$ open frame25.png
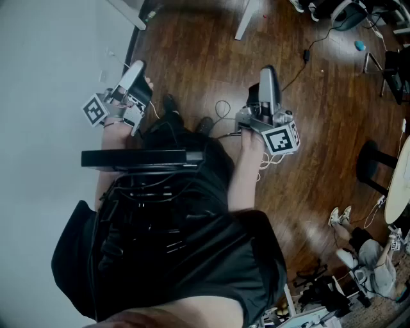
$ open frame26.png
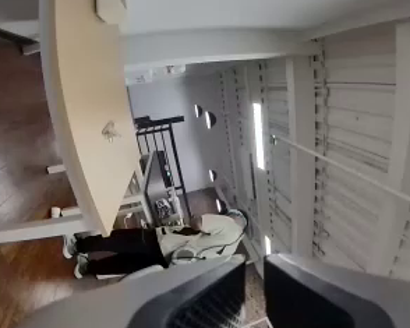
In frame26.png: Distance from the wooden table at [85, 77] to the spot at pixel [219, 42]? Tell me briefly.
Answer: It's about 1.47 meters.
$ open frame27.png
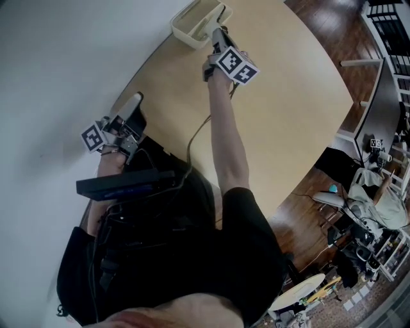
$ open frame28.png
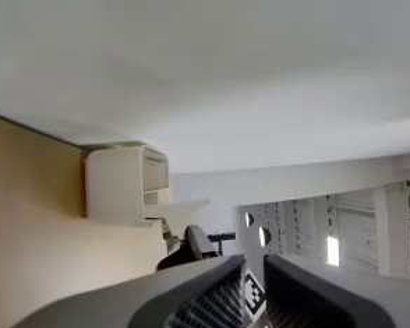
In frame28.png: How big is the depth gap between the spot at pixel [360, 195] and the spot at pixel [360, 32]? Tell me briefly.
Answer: It's 2.10 meters farther away.
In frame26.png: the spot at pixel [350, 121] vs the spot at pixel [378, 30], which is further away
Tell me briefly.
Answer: It's the spot at pixel [350, 121].
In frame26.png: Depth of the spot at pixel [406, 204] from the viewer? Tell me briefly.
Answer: Estimated at 1.28 meters.
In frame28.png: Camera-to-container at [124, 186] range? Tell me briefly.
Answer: About 0.36 meters from the camera.
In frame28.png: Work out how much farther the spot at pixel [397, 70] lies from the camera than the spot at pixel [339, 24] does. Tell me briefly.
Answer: Close to 0.03 meters.
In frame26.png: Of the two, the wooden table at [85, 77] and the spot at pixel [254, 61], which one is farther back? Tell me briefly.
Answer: The spot at pixel [254, 61] lies farther out.
